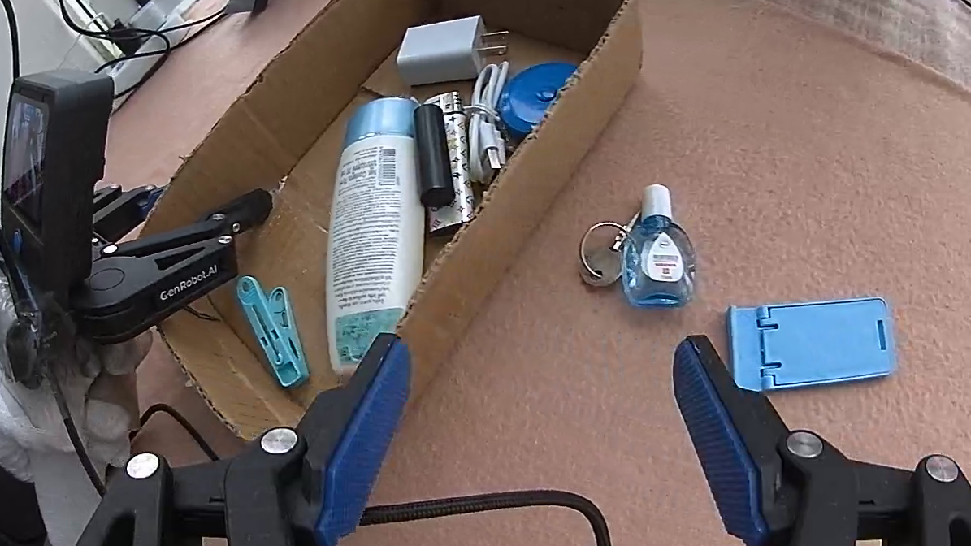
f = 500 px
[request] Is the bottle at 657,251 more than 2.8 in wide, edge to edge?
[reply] No.
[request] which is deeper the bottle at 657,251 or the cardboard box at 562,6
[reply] The cardboard box.
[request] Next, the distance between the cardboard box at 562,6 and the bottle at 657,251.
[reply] About 5.7 in.
